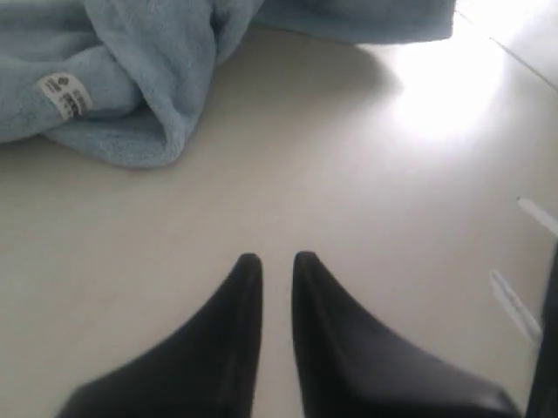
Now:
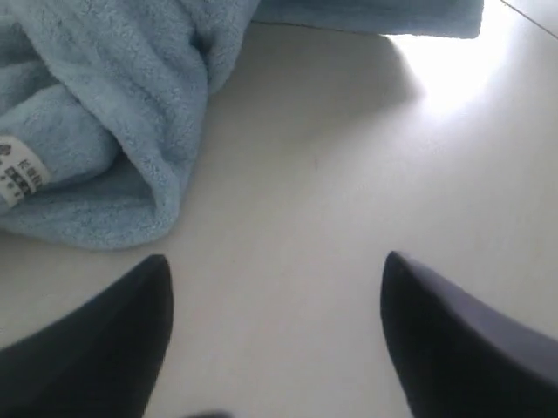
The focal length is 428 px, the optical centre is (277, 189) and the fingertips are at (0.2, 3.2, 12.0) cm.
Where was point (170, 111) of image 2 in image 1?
[183, 74]
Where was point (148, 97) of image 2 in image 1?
[168, 62]
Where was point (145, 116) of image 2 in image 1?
[163, 74]
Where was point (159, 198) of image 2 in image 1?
[169, 133]
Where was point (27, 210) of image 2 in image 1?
[73, 128]
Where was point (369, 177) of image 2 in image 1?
[342, 153]
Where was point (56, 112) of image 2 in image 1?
[100, 63]
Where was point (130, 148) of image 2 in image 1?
[149, 95]
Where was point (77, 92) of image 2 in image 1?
[114, 51]
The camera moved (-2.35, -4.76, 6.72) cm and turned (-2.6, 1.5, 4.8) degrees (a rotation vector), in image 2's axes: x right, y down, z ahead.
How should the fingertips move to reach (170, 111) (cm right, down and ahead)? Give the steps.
Match in image 1: (183, 74)
Lens distortion: small
Without the rotation = (183, 74) rotated by (2.6, -1.5, -4.8) degrees = (160, 61)
Parallax in y = 61 - 111 = -50 px
Pixels from centre = 61 - 189 = -128 px
Depth = (focal length × move down - pixels from centre × move ahead) / parallax = (428 × (-4.76) - (-128) × 6.72) / (-50) = (-2037.28 - (-860.16)) / (-50) = -1177.12 / (-50) = 23.5 cm
Right of the camera = (x - centre x) × depth / focal length = (170 - 277) × 23.5 / 428 = -5.9 cm
Down from the camera = (y - centre y) × depth / focal length = (111 - 189) × 23.5 / 428 = -4.3 cm
Offset = (right, down, depth) - fingertips = (-5.9, -4.3, 23.5) - (0.2, 3.2, 12.0) = (-6.1, -7.5, 11.5) cm
Would the fingertips close on that exact spot? no
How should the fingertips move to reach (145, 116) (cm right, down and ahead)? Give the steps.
Match in image 1: (163, 74)
Lens distortion: small
Without the rotation = (163, 74) rotated by (2.6, -1.5, -4.8) degrees = (139, 63)
Parallax in y = 63 - 116 = -53 px
Pixels from centre = 63 - 189 = -126 px
Depth = (focal length × move down - pixels from centre × move ahead) / parallax = (428 × (-4.76) - (-126) × 6.72) / (-53) = (-2037.28 - (-846.72)) / (-53) = -1190.56 / (-53) = 22.5 cm
Right of the camera = (x - centre x) × depth / focal length = (145 - 277) × 22.5 / 428 = -6.9 cm
Down from the camera = (y - centre y) × depth / focal length = (116 - 189) × 22.5 / 428 = -3.8 cm
Offset = (right, down, depth) - fingertips = (-6.9, -3.8, 22.5) - (0.2, 3.2, 12.0) = (-7.1, -7.0, 10.5) cm
Would the fingertips close on that exact spot? no
